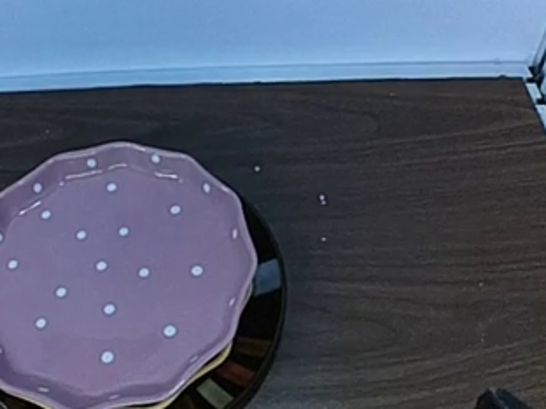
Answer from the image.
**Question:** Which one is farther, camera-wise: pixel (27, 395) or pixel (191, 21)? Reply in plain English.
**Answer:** Of pixel (27, 395) and pixel (191, 21), the one sitting further away is pixel (191, 21).

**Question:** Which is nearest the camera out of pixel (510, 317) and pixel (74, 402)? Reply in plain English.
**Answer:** Depth-wise, of pixel (510, 317) and pixel (74, 402), the nearer is pixel (74, 402).

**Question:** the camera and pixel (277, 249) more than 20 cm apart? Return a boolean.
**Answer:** true

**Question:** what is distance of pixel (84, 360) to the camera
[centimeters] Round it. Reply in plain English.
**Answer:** In camera coordinates, pixel (84, 360) has a depth of 34 cm.

